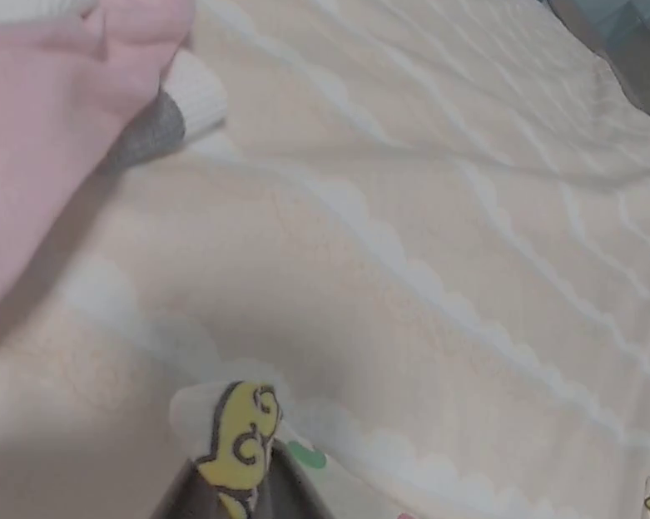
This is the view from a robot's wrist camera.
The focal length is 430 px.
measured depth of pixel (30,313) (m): 0.094
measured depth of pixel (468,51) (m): 0.363
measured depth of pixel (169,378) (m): 0.113
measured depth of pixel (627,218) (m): 0.414
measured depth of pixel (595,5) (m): 1.092
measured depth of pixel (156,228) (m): 0.123
